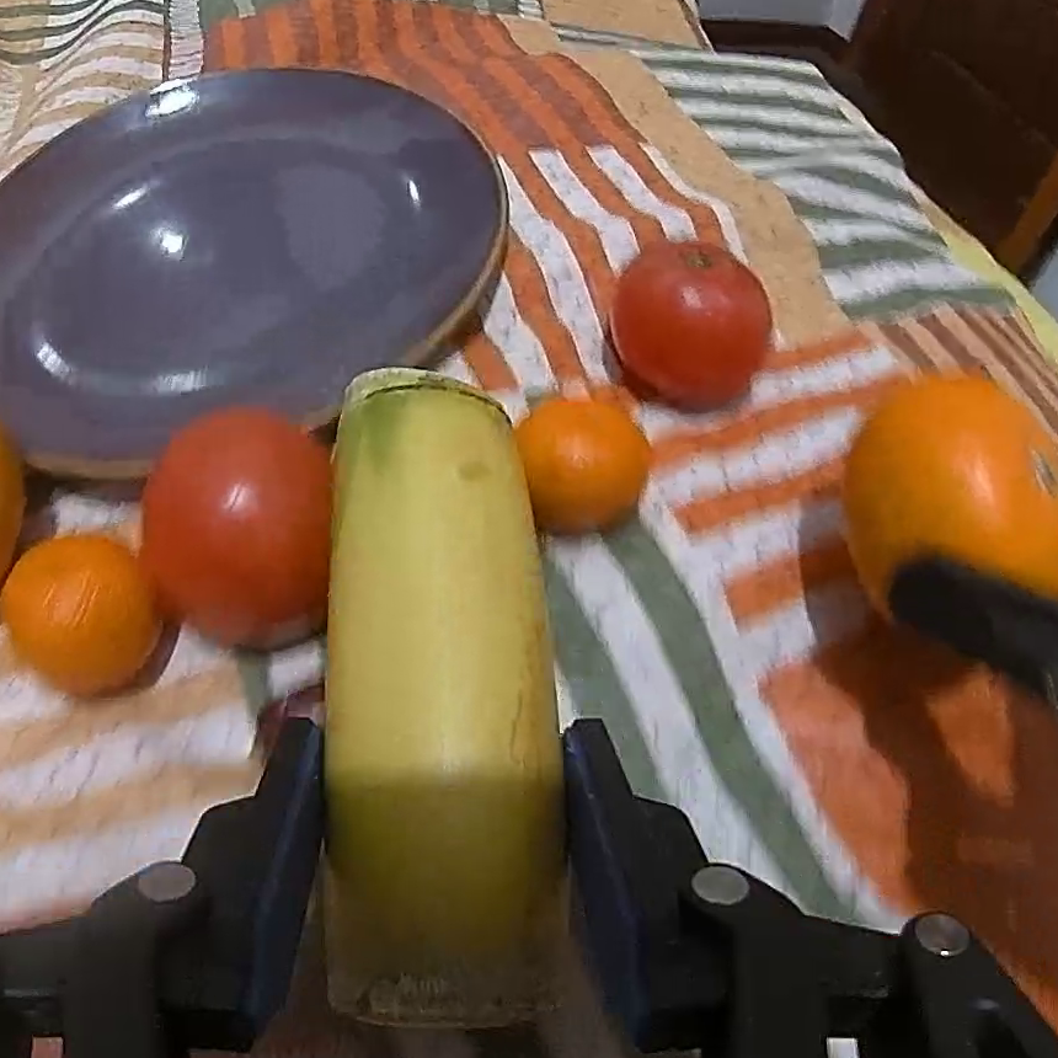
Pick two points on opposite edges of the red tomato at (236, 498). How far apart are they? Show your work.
Real size ≈ 4.9 cm
Endpoints: (236, 409), (236, 646)
Size in the image = 646 - 409 = 237 px
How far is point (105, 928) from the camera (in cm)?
6.7
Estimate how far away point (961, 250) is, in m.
0.303
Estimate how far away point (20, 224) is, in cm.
22.3
